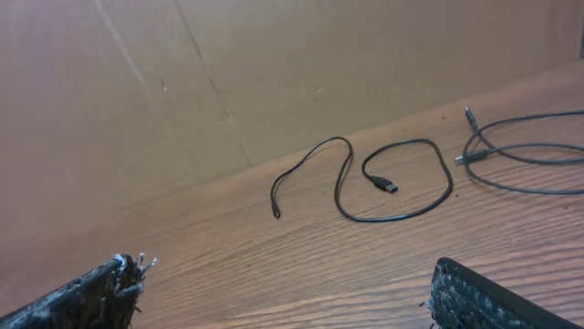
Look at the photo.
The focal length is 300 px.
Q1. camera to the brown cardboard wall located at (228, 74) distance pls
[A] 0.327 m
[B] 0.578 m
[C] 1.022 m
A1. B

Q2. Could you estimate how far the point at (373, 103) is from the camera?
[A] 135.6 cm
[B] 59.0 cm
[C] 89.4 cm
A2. B

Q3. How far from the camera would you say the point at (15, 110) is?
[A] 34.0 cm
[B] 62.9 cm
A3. B

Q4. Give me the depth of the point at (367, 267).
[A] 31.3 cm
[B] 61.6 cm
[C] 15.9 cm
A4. A

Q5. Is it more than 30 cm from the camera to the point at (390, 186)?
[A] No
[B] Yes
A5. B

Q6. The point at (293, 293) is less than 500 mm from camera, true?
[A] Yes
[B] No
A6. A

